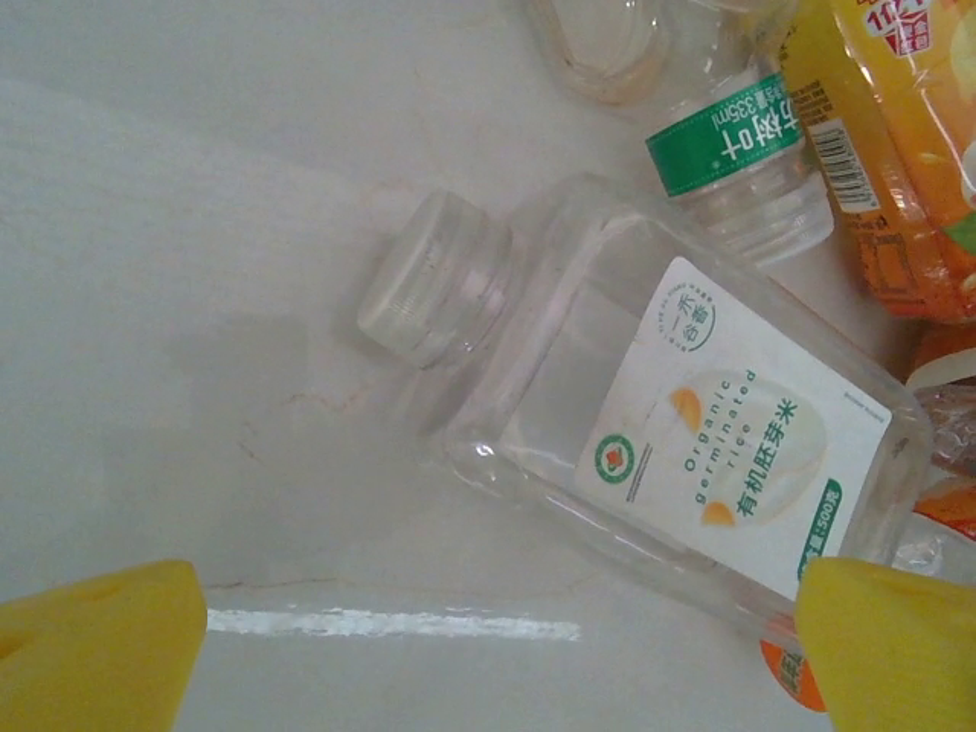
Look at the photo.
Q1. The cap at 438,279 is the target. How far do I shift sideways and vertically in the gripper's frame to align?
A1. Go 1.4cm to the left and 2.8cm up.

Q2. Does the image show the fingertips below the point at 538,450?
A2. Yes.

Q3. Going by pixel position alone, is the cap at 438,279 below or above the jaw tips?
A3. The cap at 438,279 appears above the jaw tips in the picture.

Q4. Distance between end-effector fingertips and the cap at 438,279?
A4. I estimate 7.5cm.

